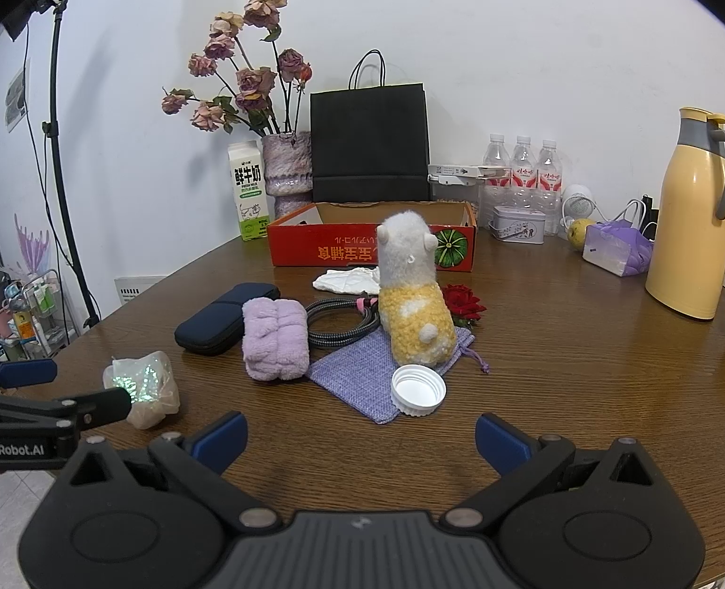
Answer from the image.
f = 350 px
Work out which of the surface at (x=408, y=158) and the surface at (x=339, y=321) is closer to the camera.

The surface at (x=339, y=321).

Work out which of the surface at (x=579, y=121) and the surface at (x=363, y=357) is closer to the camera.

The surface at (x=363, y=357).

Work out which of the surface at (x=403, y=258) and the surface at (x=191, y=464) is closer to the camera.

The surface at (x=191, y=464).

